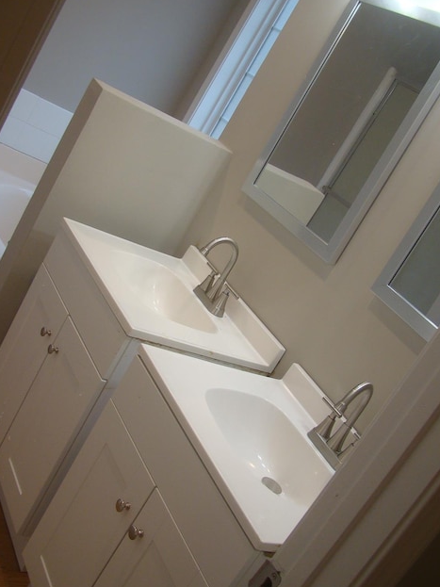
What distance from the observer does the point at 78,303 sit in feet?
6.00

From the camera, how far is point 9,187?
3.32 metres

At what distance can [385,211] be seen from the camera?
167 centimetres

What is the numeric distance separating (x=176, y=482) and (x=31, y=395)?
2.52 feet

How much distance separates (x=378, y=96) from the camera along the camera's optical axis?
1.78m

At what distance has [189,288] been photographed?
207 centimetres

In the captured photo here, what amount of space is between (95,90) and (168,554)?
1378 mm

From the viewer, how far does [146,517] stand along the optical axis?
138cm

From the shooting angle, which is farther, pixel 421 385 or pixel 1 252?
pixel 1 252

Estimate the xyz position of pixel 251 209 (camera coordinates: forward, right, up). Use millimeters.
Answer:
(2126, 103, 277)

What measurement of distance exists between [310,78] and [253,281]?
2.17 ft

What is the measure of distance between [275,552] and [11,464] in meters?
1.13

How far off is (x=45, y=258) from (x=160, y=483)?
966mm

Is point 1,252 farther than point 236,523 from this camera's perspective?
Yes

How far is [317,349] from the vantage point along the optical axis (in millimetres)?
1776

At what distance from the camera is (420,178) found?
5.24 feet

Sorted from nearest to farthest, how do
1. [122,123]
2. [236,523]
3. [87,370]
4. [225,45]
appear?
1. [236,523]
2. [87,370]
3. [122,123]
4. [225,45]

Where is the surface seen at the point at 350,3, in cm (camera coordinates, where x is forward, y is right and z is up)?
(192, 39, 87)

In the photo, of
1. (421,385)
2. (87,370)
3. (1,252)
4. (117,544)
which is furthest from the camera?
(1,252)

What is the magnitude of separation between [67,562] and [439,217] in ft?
4.01

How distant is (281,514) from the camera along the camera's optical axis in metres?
1.24

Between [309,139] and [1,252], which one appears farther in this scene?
[1,252]

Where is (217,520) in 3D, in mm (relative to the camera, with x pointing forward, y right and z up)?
(1217, -5, -427)
